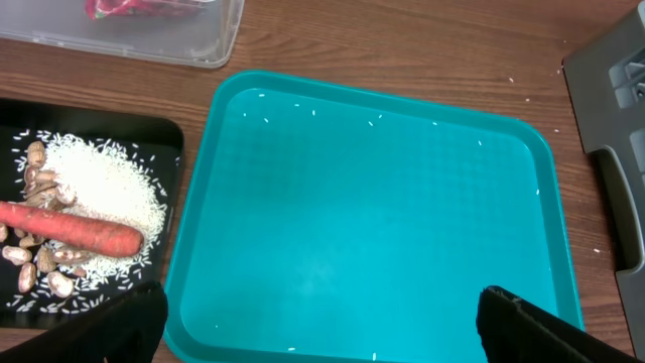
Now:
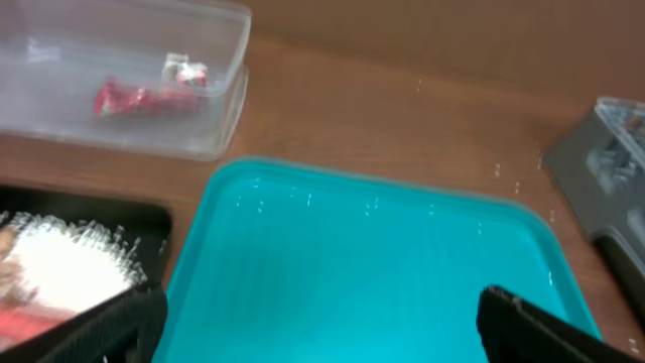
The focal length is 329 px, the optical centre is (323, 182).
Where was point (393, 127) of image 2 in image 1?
[407, 26]
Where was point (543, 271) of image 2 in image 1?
[533, 183]
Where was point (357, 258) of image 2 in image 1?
[358, 169]
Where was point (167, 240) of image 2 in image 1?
[181, 156]
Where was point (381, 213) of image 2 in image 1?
[384, 124]
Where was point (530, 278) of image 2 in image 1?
[519, 190]
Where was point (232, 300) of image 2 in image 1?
[244, 206]
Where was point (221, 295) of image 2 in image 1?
[234, 202]
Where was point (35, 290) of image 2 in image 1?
[75, 196]
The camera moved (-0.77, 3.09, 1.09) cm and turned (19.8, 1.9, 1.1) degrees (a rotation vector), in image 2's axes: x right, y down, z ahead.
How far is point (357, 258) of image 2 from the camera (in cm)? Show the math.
In image 1: (358, 169)
Lens distortion: small
Without the rotation = (358, 169) rotated by (-19.8, -1.9, -1.1) degrees = (349, 285)
Shift in y = 285 - 258 = 27 px
Pixels from centre = 285 - 182 = 103 px
Depth = (focal length × move down - pixels from centre × move ahead) / shift = (329 × 3.09 - 103 × 1.09) / 27 = (1016.61 - 112.27) / 27 = 904.34 / 27 = 33.5 cm
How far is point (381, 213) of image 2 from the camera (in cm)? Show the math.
In image 1: (384, 124)
Lens distortion: small
Without the rotation = (384, 124) rotated by (-19.8, -1.9, -1.1) degrees = (373, 238)
Shift in y = 238 - 213 = 25 px
Pixels from centre = 238 - 182 = 56 px
Depth = (focal length × move down - pixels from centre × move ahead) / shift = (329 × 3.09 - 56 × 1.09) / 25 = (1016.61 - 61.04) / 25 = 955.57 / 25 = 38.2 cm
